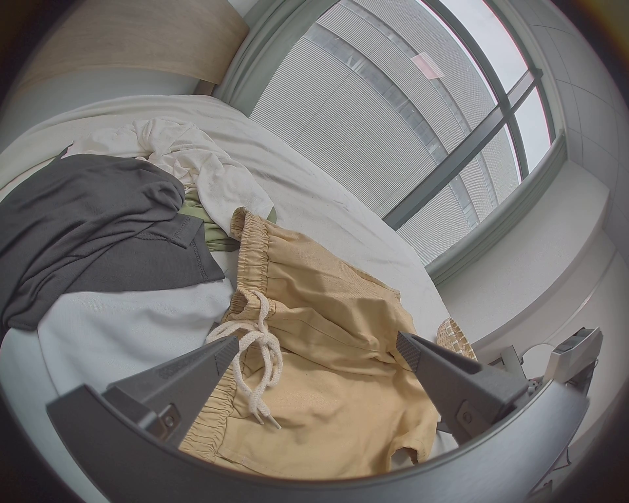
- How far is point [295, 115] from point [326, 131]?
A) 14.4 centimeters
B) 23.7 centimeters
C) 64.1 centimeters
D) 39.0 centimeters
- B)
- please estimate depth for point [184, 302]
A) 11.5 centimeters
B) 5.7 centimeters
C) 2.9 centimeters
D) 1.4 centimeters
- A)
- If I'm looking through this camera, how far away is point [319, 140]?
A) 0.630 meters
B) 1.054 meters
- B)
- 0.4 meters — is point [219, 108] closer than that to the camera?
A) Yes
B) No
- B)
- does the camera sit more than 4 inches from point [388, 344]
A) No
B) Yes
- B)
